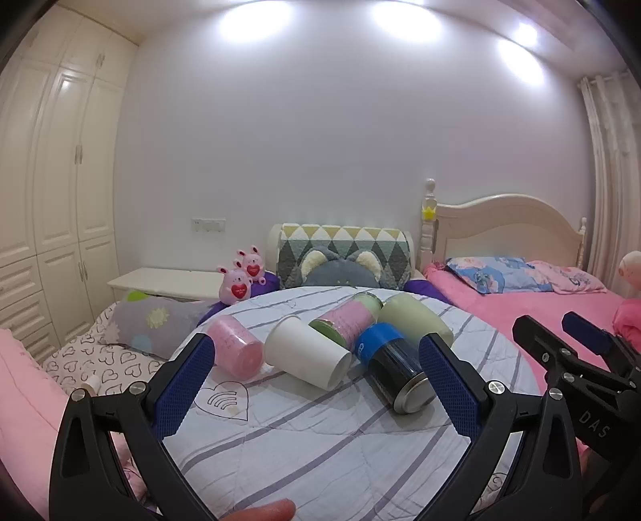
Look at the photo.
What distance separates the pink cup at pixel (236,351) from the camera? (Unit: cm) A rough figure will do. approximately 26 centimeters
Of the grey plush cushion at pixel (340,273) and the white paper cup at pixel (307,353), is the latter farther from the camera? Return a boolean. false
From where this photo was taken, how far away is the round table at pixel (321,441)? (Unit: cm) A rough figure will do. approximately 19 centimeters
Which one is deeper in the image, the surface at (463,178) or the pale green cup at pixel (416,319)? the surface at (463,178)
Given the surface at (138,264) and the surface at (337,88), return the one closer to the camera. the surface at (337,88)
